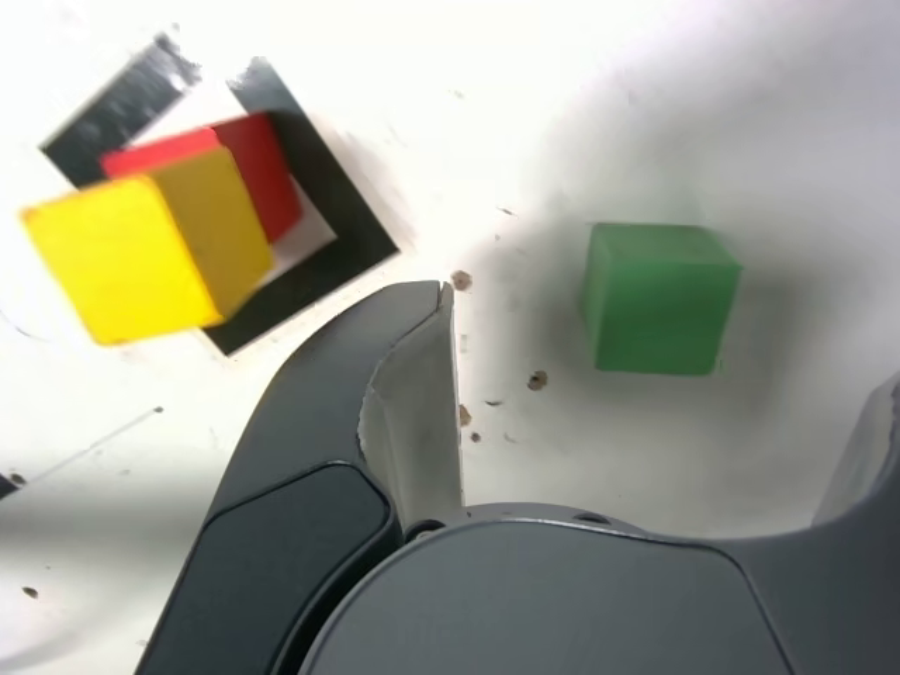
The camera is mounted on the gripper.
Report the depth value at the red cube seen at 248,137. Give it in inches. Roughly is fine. 7 in.
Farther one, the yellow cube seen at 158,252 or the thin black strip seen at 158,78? The thin black strip.
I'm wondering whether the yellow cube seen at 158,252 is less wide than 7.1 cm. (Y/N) Y.
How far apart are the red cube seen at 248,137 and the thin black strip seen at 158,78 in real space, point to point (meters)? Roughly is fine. 0.05 m.
